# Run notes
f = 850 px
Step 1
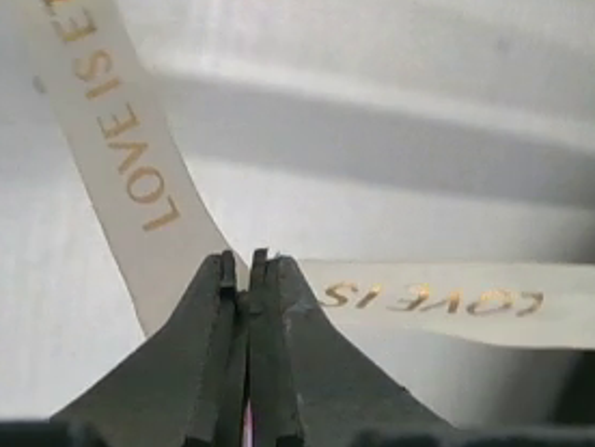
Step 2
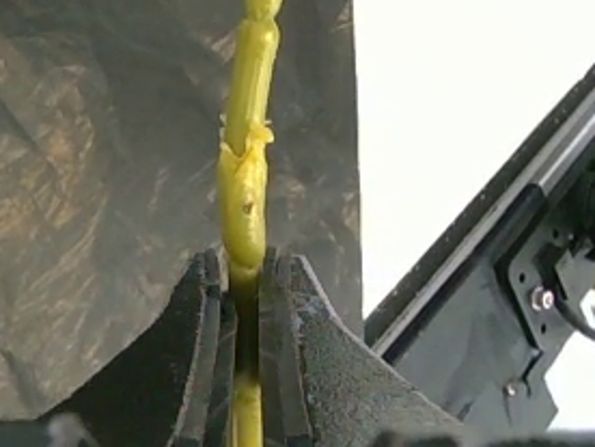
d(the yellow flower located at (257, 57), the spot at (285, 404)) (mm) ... 57
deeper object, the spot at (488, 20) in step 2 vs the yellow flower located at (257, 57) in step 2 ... spot at (488, 20) in step 2
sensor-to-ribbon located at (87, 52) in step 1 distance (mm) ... 221
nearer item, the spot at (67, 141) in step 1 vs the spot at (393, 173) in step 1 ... spot at (67, 141) in step 1
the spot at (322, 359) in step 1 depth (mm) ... 96
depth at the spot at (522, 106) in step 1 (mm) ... 275
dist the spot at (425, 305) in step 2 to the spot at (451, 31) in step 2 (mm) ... 145
